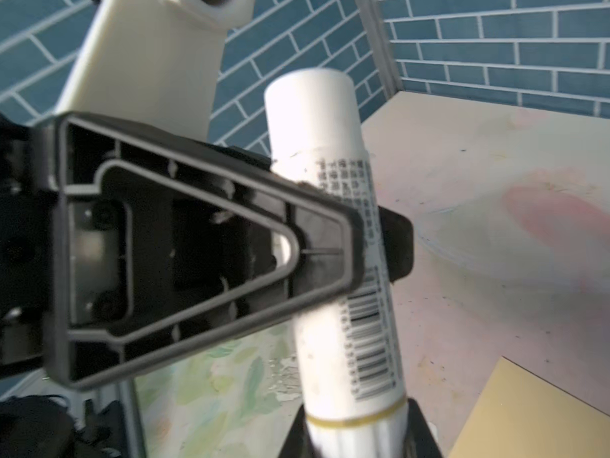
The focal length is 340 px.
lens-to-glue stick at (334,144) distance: 0.08 m
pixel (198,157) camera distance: 0.07 m
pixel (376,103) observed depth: 0.80 m
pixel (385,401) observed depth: 0.07 m
